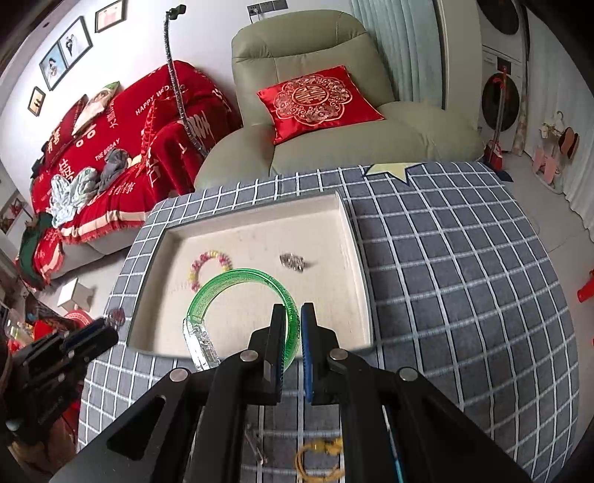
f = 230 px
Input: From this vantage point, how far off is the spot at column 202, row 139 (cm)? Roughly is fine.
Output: 93 centimetres
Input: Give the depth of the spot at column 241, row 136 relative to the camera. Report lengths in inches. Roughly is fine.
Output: 30 inches
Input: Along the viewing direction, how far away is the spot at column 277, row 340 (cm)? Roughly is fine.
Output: 9 centimetres
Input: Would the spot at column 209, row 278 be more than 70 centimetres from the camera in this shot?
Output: No
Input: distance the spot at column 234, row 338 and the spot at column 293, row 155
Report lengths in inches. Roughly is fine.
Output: 23 inches
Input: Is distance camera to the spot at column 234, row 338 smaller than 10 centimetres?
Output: No
